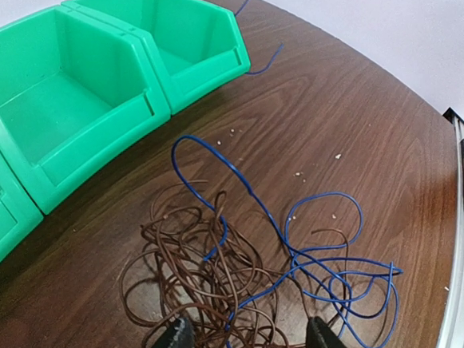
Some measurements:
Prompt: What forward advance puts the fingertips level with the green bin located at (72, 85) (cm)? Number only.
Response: 18

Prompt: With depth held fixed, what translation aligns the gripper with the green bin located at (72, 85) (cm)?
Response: 18 left; 9 up

